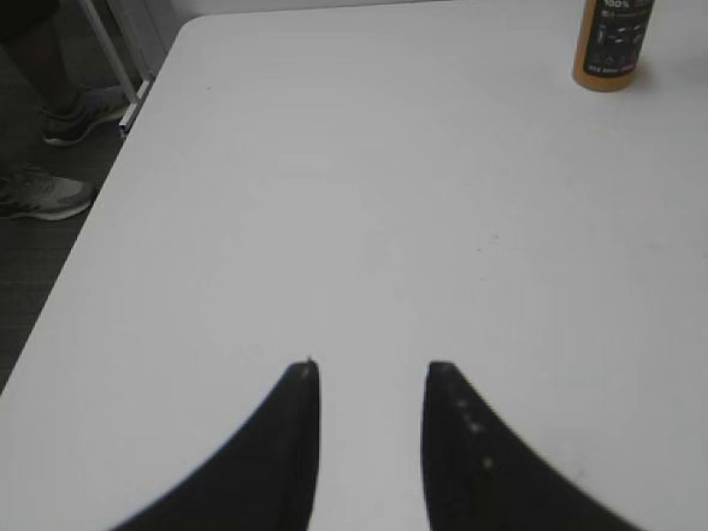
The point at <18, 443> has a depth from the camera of thirty-five centimetres.
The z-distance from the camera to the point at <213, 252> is forty-four centimetres.
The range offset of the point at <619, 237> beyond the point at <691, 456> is nine centimetres.
